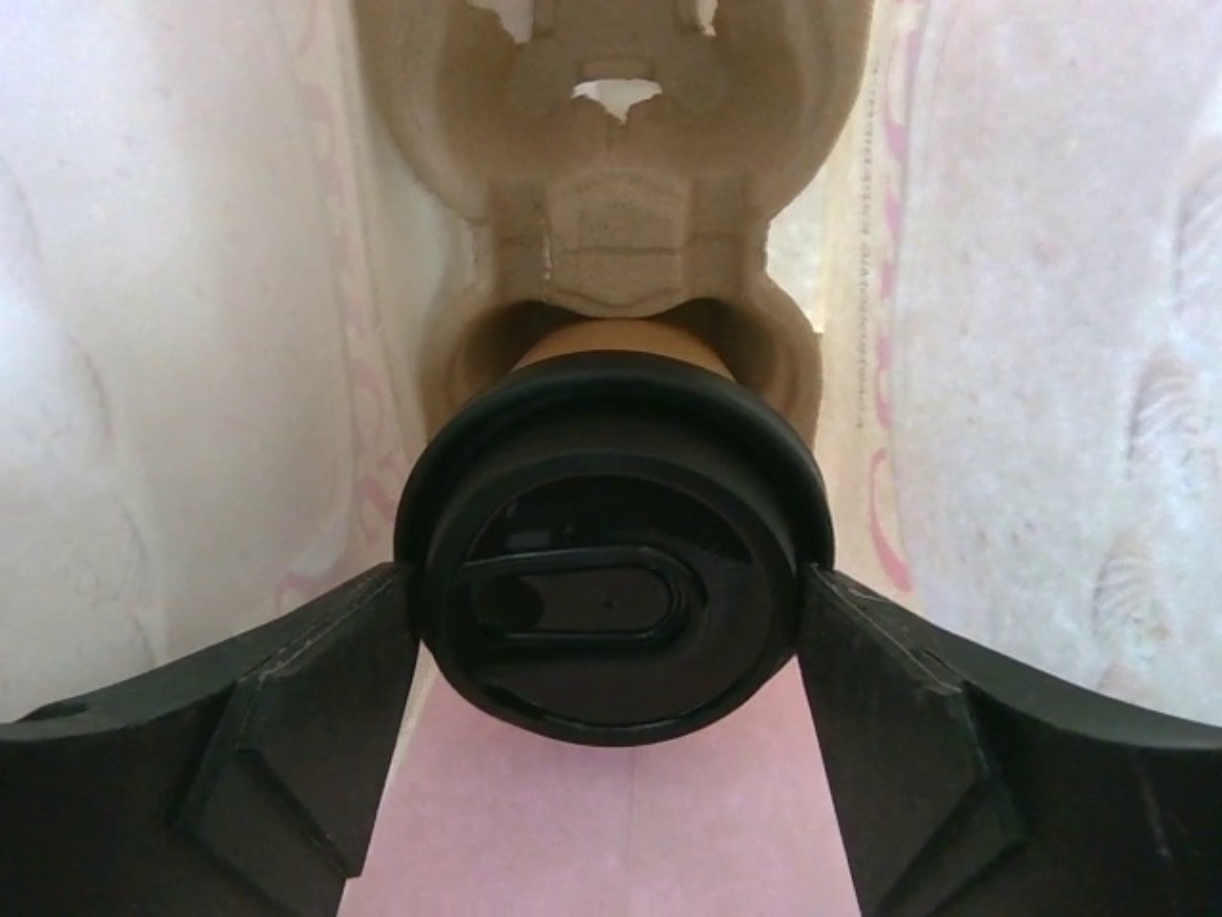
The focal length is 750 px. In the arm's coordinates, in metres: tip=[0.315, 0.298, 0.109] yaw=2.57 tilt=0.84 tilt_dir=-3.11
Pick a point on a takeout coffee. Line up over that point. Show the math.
Takeout coffee: at (611, 574)
Going straight down, the gripper lands at: (592, 550)
Error right in the image ≈ -0.011 m (as if seen from straight overhead; perspective puts the point's pixel right of the landing spot)
Error up in the image ≈ 0.007 m (as if seen from straight overhead; perspective puts the point's pixel below the landing spot)
Image right, in the arm's axes = (cos(yaw), sin(yaw)) = (cos(2.57), sin(2.57)) = (-0.841, 0.541)
Image up, in the arm's axes = (-sin(yaw), cos(yaw)) = (-0.541, -0.841)
Move = error right × image right + error up × image up = -0.011 × (-0.841, 0.541) + 0.007 × (-0.541, -0.841) = (0.005, -0.012) m
Target = tip + move = (0.315, 0.298) + (0.005, -0.012) = (0.320, 0.286) m
Length of the move = √(0.005² + (-0.012)²) = 0.013 m
Already lined up (within 0.02 m)? 0.013 < 0.02, so yes
